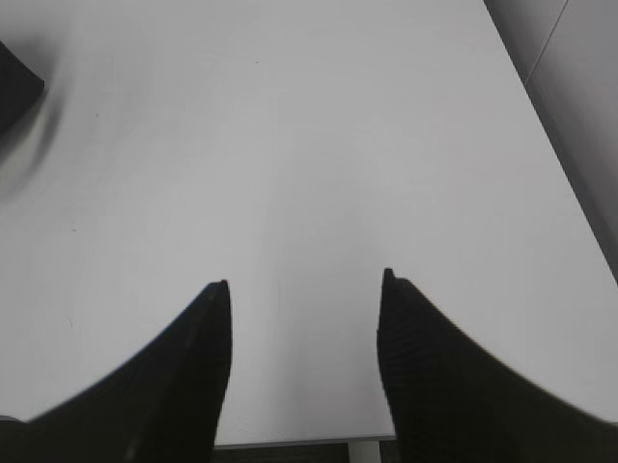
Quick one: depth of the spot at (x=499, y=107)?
479mm
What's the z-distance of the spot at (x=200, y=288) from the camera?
362mm
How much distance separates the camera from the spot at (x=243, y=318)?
349mm
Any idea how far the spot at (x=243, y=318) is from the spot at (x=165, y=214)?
117mm
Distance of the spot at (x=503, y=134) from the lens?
457mm
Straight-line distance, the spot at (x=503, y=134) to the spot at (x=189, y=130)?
301mm
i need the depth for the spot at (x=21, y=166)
422mm
